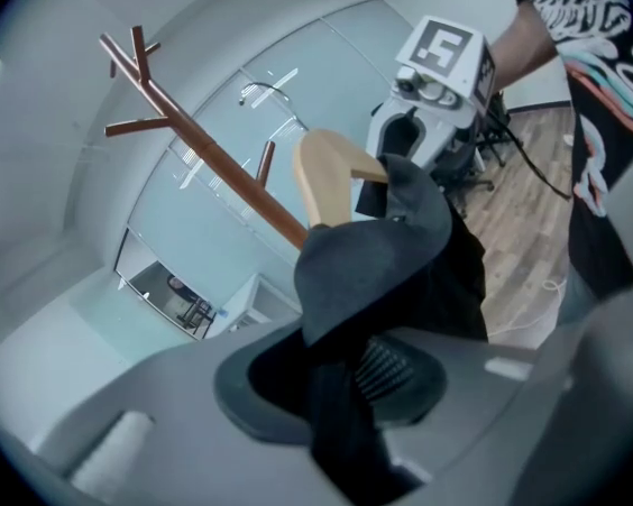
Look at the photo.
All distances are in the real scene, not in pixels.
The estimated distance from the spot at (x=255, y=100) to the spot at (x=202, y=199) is 1.13 metres.
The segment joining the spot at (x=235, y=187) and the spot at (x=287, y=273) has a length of 1.78 metres.
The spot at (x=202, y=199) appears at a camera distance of 1.52 metres.
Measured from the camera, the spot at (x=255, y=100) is 1.23 metres away.
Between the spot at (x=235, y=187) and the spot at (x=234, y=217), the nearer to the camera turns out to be the spot at (x=235, y=187).
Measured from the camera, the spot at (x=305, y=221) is 1.77 metres away.
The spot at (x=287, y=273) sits 1.95 metres from the camera.
